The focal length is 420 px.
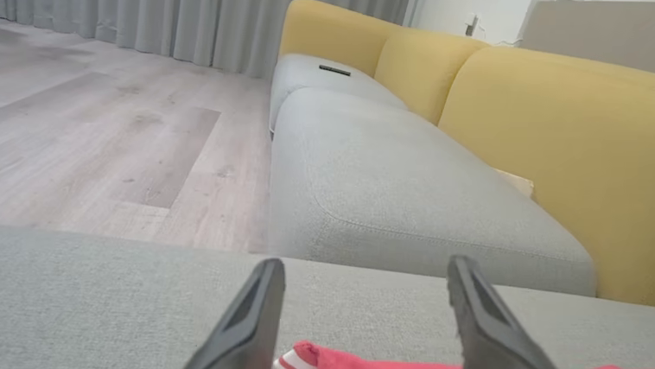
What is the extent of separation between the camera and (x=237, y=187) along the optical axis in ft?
4.88

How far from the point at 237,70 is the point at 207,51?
26.4 centimetres

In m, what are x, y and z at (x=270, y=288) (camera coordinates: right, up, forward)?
(-0.012, -0.023, 0.093)

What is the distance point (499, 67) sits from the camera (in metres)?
1.34

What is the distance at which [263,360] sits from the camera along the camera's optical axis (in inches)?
3.19

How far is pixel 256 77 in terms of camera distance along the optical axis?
147.98 inches

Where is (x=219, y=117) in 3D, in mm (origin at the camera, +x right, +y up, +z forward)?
(-558, 344, 2296)

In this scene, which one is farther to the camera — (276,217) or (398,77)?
(398,77)

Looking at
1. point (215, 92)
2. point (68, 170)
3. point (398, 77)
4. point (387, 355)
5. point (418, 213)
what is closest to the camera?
point (387, 355)

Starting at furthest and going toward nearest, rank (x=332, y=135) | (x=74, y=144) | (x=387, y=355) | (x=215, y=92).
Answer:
1. (x=215, y=92)
2. (x=74, y=144)
3. (x=332, y=135)
4. (x=387, y=355)

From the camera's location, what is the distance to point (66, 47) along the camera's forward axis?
3.01 m

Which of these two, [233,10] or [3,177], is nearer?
[3,177]

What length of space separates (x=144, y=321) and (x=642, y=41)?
57.26 inches

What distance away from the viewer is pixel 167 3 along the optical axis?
11.399 ft

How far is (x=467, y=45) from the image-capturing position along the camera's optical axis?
170.4cm

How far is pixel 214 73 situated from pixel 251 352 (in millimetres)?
3646

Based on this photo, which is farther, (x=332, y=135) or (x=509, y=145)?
(x=509, y=145)

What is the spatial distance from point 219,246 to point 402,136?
0.55m

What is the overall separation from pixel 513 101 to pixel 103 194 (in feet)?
3.90

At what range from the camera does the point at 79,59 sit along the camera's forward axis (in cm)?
278.8

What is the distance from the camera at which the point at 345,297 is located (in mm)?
365

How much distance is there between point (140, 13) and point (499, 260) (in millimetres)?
3604

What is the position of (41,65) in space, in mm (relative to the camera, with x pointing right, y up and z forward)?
(-1518, 630, 2416)
